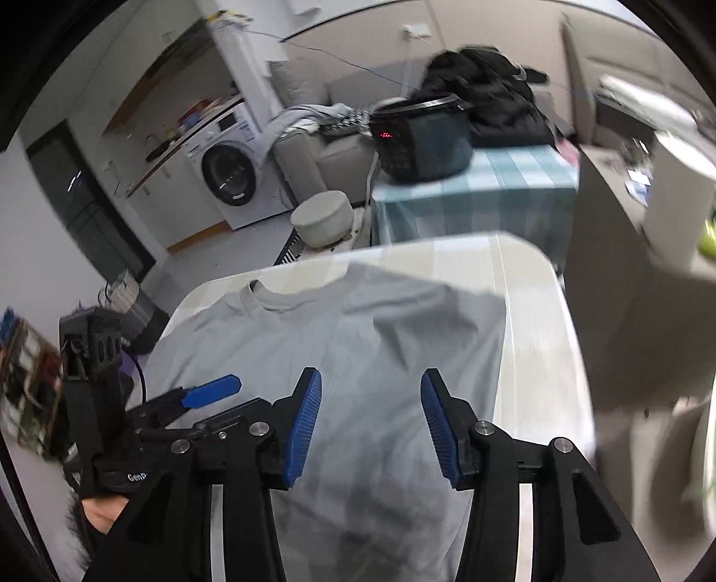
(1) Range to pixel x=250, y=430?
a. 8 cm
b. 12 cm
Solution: a. 8 cm
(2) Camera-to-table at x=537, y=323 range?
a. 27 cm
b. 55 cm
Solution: a. 27 cm
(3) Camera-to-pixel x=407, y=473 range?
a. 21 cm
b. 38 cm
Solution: a. 21 cm
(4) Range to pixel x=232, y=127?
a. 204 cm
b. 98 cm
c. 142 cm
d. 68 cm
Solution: c. 142 cm
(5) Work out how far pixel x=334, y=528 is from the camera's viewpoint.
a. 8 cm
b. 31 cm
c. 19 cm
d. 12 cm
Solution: c. 19 cm
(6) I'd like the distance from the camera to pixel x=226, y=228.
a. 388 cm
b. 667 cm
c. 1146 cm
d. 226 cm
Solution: d. 226 cm
